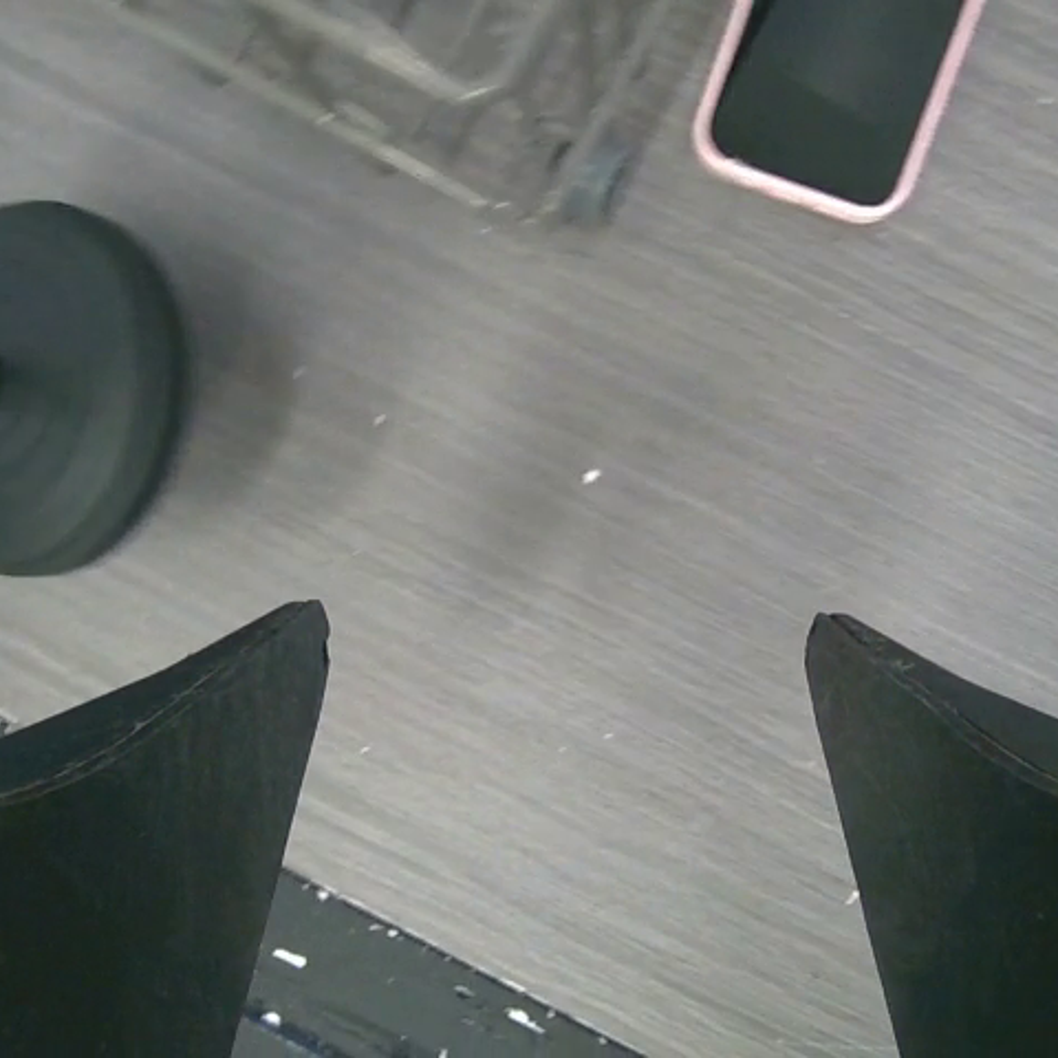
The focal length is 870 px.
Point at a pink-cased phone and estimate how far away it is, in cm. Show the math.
Position in the image: (836, 100)
Opposite edges: (721, 43), (937, 121)
Span in the image = √((937 − 721)² + (121 − 43)²) = 230 px
Actual span ≈ 7.7 cm
Distance = focal length × actual span / span in the image = 870 × 7.7 / 230 = 29.1 cm
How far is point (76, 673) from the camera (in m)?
0.33
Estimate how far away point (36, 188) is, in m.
0.32
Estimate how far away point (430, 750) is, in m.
0.33
